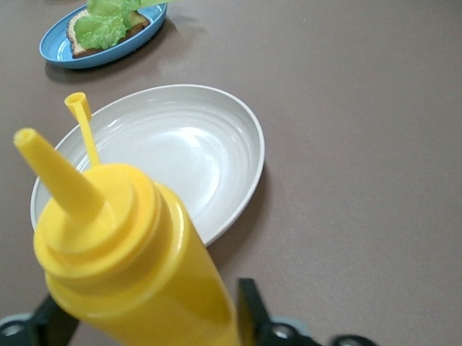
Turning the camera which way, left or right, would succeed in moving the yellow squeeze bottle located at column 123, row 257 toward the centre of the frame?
Left
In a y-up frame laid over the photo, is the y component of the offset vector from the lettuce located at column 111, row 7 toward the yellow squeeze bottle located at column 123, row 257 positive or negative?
Negative
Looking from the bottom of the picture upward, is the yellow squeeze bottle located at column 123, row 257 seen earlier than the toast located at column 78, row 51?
Yes
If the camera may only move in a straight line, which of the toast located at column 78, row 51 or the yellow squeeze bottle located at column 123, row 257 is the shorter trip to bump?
The yellow squeeze bottle
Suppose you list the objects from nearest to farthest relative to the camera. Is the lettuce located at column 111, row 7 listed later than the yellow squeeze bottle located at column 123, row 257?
Yes
